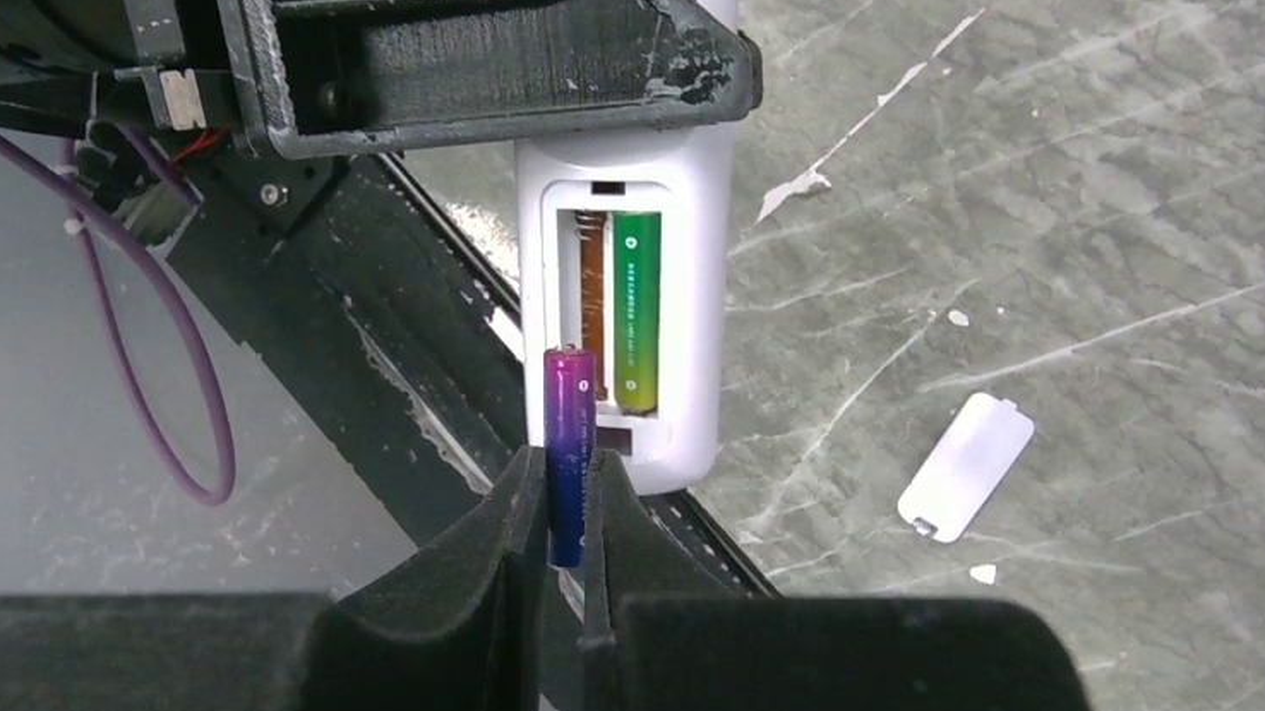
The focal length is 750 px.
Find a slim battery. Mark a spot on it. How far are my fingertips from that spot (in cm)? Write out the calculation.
Where the fingertips would meet: pixel (569, 456), depth ~ 14.9 cm
Slim battery: pixel (636, 225), depth ~ 14.8 cm
Ahead = object depth - fingertip depth = 14.8 - 14.9 = -0.1 cm
Right of the fingertips ~ 1.3 cm
Down from the fingertips ~ -4.6 cm
Straight-line distance = sqrt(ahead**2 + right**2 + down**2) = sqrt((-0.1)**2 + 1.3**2 + (-4.6)**2) = 4.8 cm
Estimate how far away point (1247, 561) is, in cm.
27.9
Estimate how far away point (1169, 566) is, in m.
0.287
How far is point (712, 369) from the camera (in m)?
0.160
